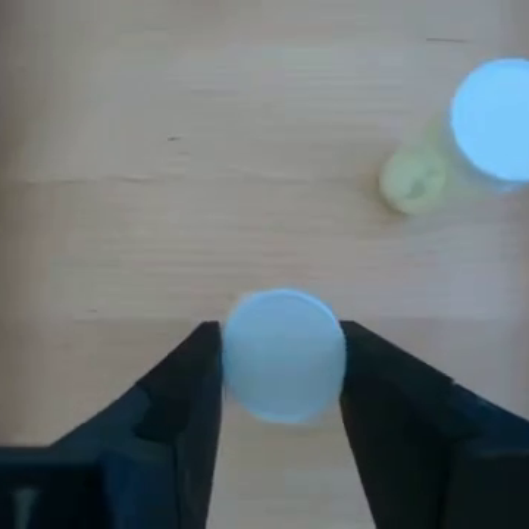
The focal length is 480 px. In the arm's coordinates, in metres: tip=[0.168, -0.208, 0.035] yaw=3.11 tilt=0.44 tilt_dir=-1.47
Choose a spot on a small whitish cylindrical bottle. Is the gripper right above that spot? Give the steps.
Small whitish cylindrical bottle: at (281, 354)
Spot straight below the gripper: (282, 337)
Error right in the picture ≈ 0.000 m
Error up in the picture ≈ -0.002 m
Picture right, in the arm's axes = (cos(yaw), sin(yaw)) = (cos(3.11), sin(3.11)) = (-1.000, 0.032)
Picture up, in the arm's axes = (-sin(yaw), cos(yaw)) = (-0.032, -1.000)
Move = error right × picture right + error up × picture up = 0.000 × (-1.000, 0.032) + (-0.002) × (-0.032, -1.000) = (0.000, 0.002) m
New position = tip + move = (0.168, -0.208) + (0.000, 0.002) = (0.168, -0.206) m
Length of the move = √(0.000² + 0.002²) = 0.002 m
Lined up (within 0.02 m)? 0.002 < 0.02, so yes
